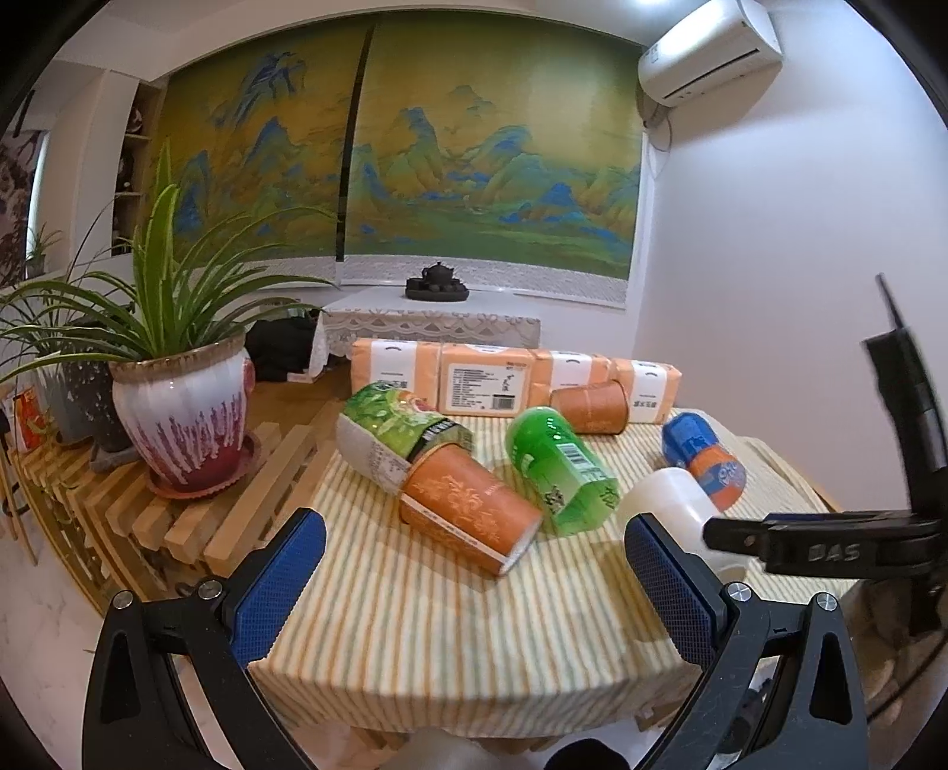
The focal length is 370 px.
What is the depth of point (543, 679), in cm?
16.1
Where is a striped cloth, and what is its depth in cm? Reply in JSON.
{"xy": [396, 637], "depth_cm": 18.1}
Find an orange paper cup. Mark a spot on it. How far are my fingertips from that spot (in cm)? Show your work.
Where the fingertips would meet: at (475, 497), depth ≈ 13.1 cm
Orange paper cup: at (449, 498), depth ≈ 22.9 cm
Forward = object depth − fingertip depth = 22.9 − 13.1 = 9.8 cm
Right of the fingertips ≈ -1.7 cm
Down from the fingertips ≈ 2.7 cm
Straight-line distance = √(forward² + right² + down²) = √(9.8² + (-1.7)² + 2.7²) = 10.3 cm
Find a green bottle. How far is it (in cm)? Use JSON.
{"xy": [577, 487], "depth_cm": 25.5}
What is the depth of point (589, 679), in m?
0.159
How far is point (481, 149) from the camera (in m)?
1.446
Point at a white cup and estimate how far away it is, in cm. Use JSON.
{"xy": [669, 493], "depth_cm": 22.5}
